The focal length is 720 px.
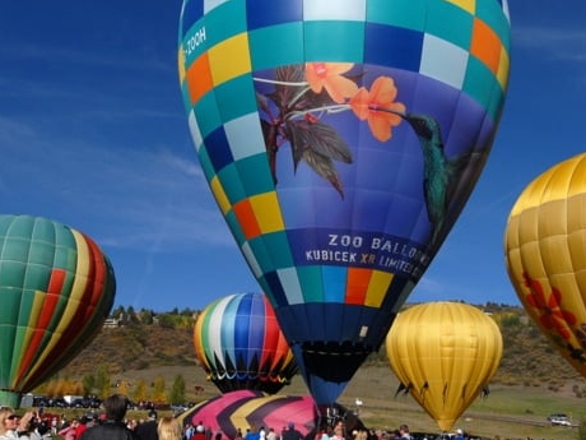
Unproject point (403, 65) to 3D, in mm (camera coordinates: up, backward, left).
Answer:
(4145, -19564, -2977)

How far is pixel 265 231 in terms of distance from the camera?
2061cm

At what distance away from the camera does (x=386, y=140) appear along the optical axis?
19347mm

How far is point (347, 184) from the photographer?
1935 centimetres

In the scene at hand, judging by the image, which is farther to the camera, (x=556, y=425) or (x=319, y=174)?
(x=556, y=425)

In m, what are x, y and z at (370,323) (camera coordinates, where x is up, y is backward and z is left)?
(-2.87, -19.96, -2.15)

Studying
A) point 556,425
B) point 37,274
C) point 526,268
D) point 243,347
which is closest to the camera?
point 526,268

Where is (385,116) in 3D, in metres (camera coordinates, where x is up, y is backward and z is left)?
(2.74, -19.33, -2.47)

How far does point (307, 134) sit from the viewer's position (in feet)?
63.8

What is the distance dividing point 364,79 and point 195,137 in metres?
6.33

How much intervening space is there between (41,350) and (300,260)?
66.6 feet

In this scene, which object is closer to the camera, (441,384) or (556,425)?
(441,384)

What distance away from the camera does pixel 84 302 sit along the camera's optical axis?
37.0m

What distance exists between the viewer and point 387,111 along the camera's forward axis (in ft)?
63.5

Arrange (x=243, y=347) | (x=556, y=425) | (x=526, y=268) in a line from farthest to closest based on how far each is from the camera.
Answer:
(x=556, y=425) > (x=243, y=347) > (x=526, y=268)

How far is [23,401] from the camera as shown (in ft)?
151

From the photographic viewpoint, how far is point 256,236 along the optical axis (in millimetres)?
20978

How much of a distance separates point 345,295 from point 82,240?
906 inches

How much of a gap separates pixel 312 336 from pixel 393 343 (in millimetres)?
21555

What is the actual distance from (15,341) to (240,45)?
68.6 feet

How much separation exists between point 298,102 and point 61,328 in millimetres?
21751

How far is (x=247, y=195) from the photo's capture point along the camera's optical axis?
20818 mm

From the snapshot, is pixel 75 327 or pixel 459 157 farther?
pixel 75 327
